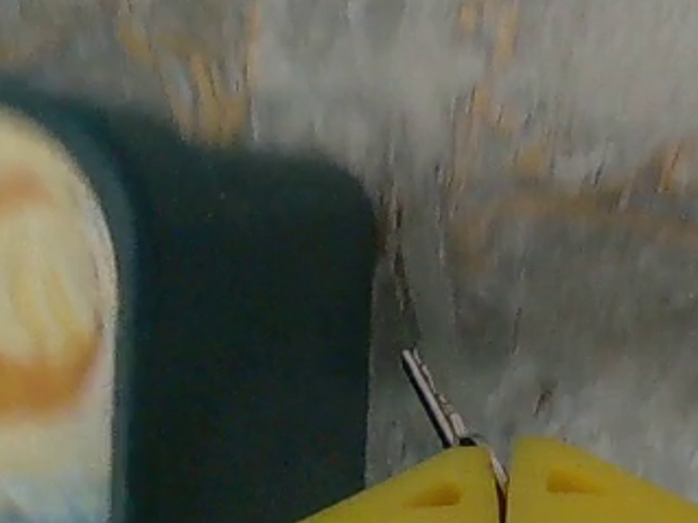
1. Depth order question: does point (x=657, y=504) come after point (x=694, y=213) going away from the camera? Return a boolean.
False
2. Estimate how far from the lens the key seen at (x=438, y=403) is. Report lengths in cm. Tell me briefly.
Somewhere near 14.1 cm.
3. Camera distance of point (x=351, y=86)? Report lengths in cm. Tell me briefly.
Depth: 14.3 cm.
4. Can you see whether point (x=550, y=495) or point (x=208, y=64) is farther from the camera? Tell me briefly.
Point (x=208, y=64), I'd say.
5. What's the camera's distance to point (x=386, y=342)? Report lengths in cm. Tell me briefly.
Estimated at 14.5 cm.
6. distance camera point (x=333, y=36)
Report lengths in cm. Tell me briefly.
Depth: 14.3 cm.
